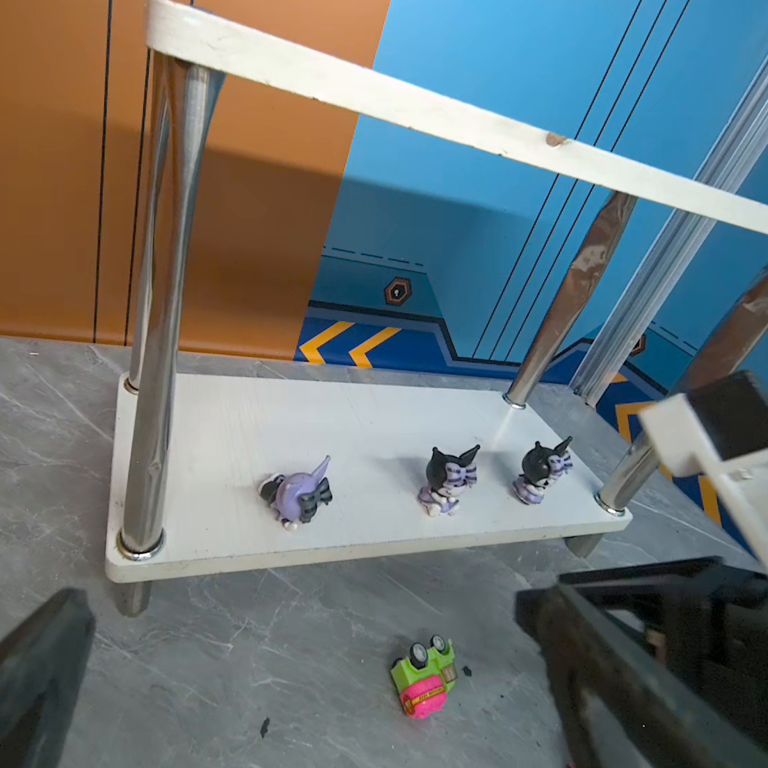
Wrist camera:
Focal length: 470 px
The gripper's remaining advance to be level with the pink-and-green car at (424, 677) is 13.7 centimeters.
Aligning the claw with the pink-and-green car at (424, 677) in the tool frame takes 8.1 centimeters to the right and 25.9 centimeters down.
